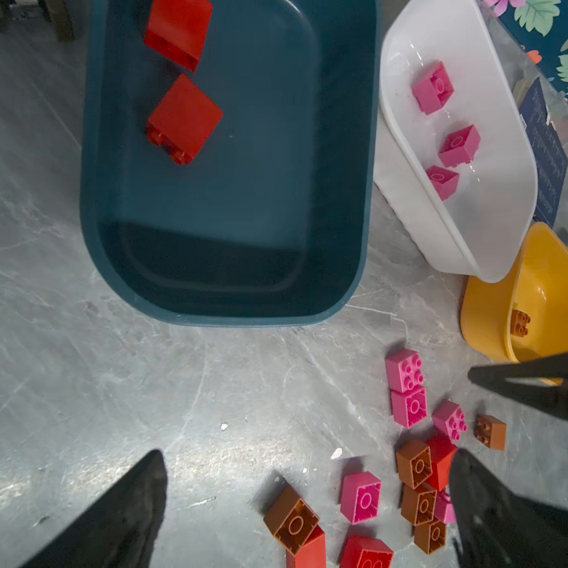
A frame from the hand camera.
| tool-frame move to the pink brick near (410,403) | right: 0.10 m; down: 0.16 m; forward: 0.17 m |
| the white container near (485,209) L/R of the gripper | right |
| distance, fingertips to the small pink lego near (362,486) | 0.23 m |
